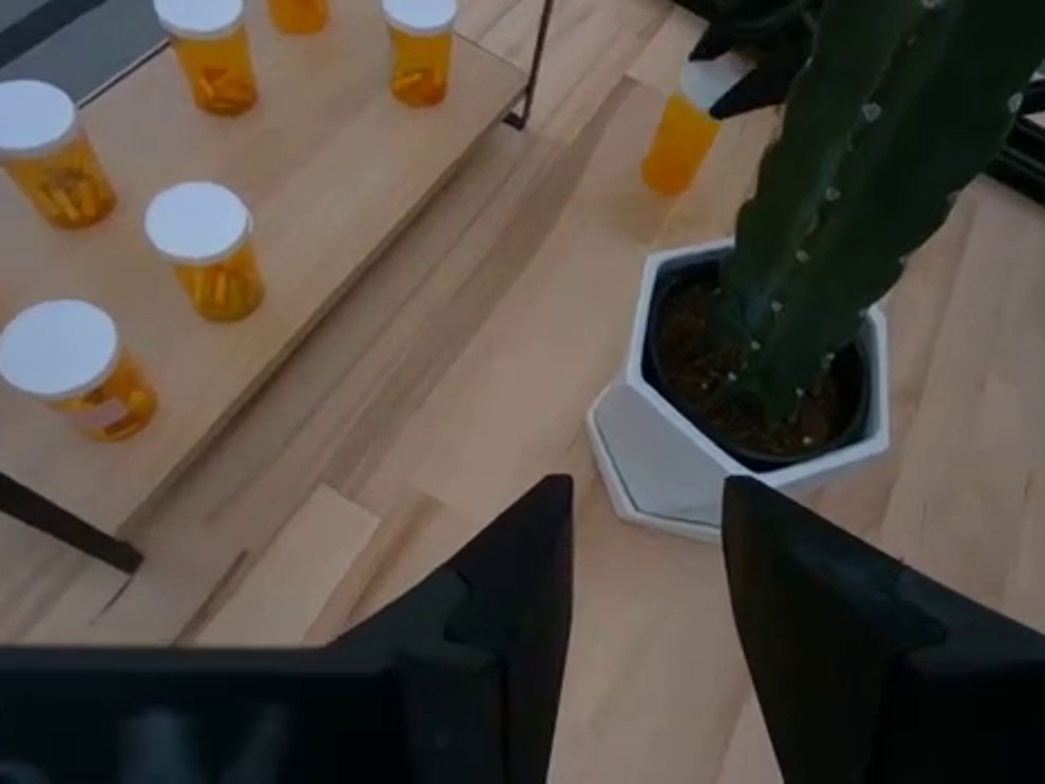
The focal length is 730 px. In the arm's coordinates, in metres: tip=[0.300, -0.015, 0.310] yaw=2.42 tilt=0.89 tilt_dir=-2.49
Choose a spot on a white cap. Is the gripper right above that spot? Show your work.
White cap: at (59, 345)
Spot straight below the gripper: (468, 714)
Error right in the picture ≈ -0.195 m
Error up in the picture ≈ 0.127 m
Picture right, in the arm's axes = (cos(yaw), sin(yaw)) = (cos(2.42), sin(2.42)) = (-0.751, 0.661)
Picture up, in the arm's axes = (-sin(yaw), cos(yaw)) = (-0.661, -0.751)
Move = error right × picture right + error up × picture up = -0.195 × (-0.751, 0.661) + 0.127 × (-0.661, -0.751) = (0.062, -0.224) m
Goal = tip + move = (0.300, -0.015) + (0.062, -0.224) = (0.362, -0.239) m
Length of the move = √(0.062² + (-0.224)²) = 0.232 m
Lined up (within 0.02 m)? 0.232 ≥ 0.02, so no
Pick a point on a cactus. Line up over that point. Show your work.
Cactus: at (932, 45)
Spot straight below the gripper: (468, 714)
Error right in the picture ≈ 0.081 m
Error up in the picture ≈ 0.135 m
Picture right, in the arm's axes = (cos(yaw), sin(yaw)) = (cos(2.42), sin(2.42)) = (-0.751, 0.661)
Picture up, in the arm's axes = (-sin(yaw), cos(yaw)) = (-0.661, -0.751)
Move = error right × picture right + error up × picture up = 0.081 × (-0.751, 0.661) + 0.135 × (-0.661, -0.751) = (-0.150, -0.048) m
Goal = tip + move = (0.300, -0.015) + (-0.150, -0.048) = (0.150, -0.063) m
Length of the move = √((-0.150)² + (-0.048)²) = 0.157 m
Lined up already (within 0.02 m)? 0.157 ≥ 0.02, so no
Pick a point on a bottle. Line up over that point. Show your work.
Bottle: at (23, 123)
Spot straight below the gripper: (468, 714)
Error right in the picture ≈ -0.247 m
Error up in the picture ≈ 0.244 m
Picture right, in the arm's axes = (cos(yaw), sin(yaw)) = (cos(2.42), sin(2.42)) = (-0.751, 0.661)
Picture up, in the arm's axes = (-sin(yaw), cos(yaw)) = (-0.661, -0.751)
Move = error right × picture right + error up × picture up = -0.247 × (-0.751, 0.661) + 0.244 × (-0.661, -0.751) = (0.024, -0.347) m
Goal = tip + move = (0.300, -0.015) + (0.024, -0.347) = (0.324, -0.362) m
Length of the move = √(0.024² + (-0.347)²) = 0.348 m
Lined up already (within 0.02 m)? 0.348 ≥ 0.02, so no
